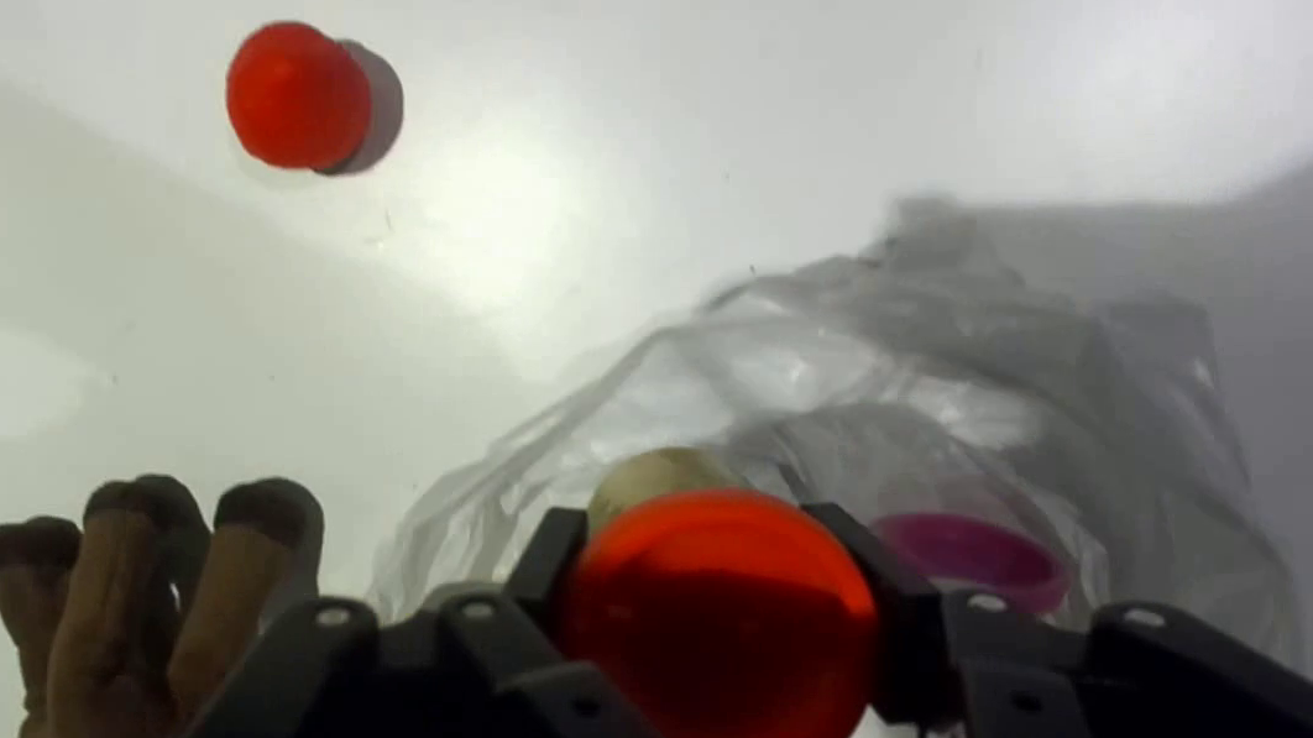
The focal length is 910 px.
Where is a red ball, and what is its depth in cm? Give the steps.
Location: (299, 101)
Edges: (226, 95), (370, 95)
Size in the image = 370 - 226 = 144 px
Physical size ≈ 4.4 cm
Distance from the camera = focal length · physical size / size in the image = 910 · 4.4 / 144 = 27.8 cm
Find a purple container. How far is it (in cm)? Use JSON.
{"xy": [963, 550], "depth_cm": 27.7}
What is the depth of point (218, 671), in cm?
30.6
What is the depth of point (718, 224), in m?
0.30
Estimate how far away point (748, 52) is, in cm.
28.3
